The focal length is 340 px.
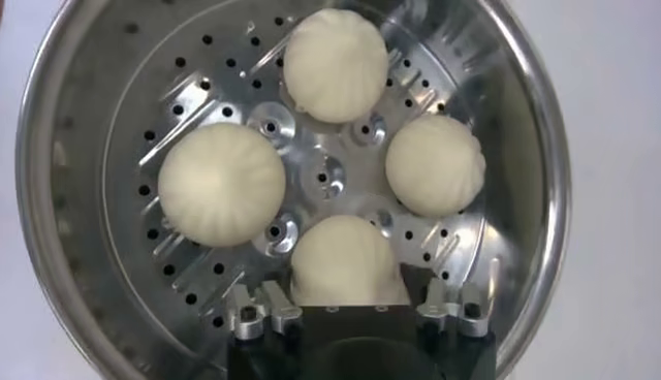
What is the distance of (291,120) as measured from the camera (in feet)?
0.81

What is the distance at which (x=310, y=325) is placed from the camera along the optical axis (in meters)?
0.15

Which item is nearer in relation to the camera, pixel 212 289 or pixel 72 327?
pixel 72 327

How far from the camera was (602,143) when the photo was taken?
0.37m

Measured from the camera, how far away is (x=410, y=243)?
26.0cm

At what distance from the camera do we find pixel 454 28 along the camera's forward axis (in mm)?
246

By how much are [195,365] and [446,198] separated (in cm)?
19.3

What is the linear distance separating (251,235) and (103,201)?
0.09 metres

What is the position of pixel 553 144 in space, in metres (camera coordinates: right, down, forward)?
(0.138, -0.033, 0.212)

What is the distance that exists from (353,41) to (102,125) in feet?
0.52

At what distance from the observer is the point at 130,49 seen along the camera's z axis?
0.20 m

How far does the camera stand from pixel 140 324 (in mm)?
197

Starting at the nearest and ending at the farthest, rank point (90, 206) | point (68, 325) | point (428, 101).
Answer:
point (68, 325) → point (90, 206) → point (428, 101)

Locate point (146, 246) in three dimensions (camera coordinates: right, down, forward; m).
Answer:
(-0.117, 0.031, 0.212)

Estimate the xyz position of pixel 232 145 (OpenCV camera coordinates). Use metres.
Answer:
(-0.057, -0.029, 0.192)

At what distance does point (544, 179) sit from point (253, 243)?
0.638 ft

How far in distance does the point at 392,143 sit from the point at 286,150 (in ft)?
0.26

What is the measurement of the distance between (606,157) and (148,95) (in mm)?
447

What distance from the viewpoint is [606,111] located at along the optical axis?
368 millimetres

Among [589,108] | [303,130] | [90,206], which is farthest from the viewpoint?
[589,108]

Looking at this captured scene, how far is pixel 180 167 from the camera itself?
18.5cm

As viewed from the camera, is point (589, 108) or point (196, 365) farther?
point (589, 108)
